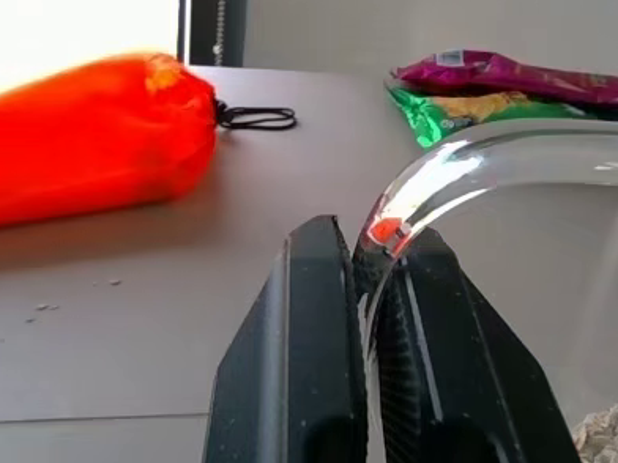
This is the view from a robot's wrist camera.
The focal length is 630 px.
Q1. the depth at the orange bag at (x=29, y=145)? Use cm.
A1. Approx. 26.4 cm

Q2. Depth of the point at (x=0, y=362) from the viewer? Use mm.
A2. Approx. 200 mm

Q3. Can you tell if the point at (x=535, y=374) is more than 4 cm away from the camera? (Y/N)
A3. Y

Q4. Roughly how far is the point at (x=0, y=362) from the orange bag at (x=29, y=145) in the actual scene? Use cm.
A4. Approx. 10.5 cm

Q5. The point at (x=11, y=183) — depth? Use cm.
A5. Approx. 25.9 cm

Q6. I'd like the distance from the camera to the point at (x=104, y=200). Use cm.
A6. Approx. 28.1 cm

